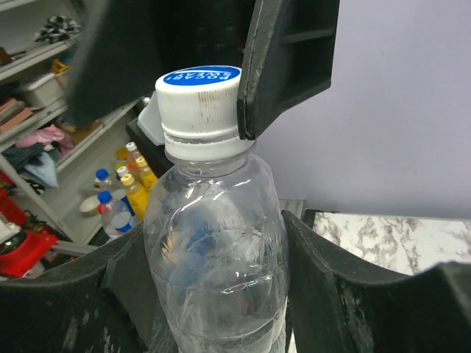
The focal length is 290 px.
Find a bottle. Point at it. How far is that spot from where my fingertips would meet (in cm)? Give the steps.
Where the fingertips would meet: at (226, 216), depth: about 14.9 cm
Bottle: at (216, 238), depth: about 9.2 cm
Ahead = object depth - fingertip depth = 9.2 - 14.9 = -5.7 cm
Right of the fingertips: about -0.1 cm
Down from the fingertips: about 0.0 cm
Straight-line distance = sqrt(ahead^2 + right^2 + down^2) = sqrt((-5.7)^2 + (-0.1)^2 + 0.0^2) = 5.7 cm
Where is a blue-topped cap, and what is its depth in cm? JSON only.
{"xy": [105, 196], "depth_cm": 71.0}
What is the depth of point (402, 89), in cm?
54.4
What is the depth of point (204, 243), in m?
0.09
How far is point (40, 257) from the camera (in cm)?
90.1
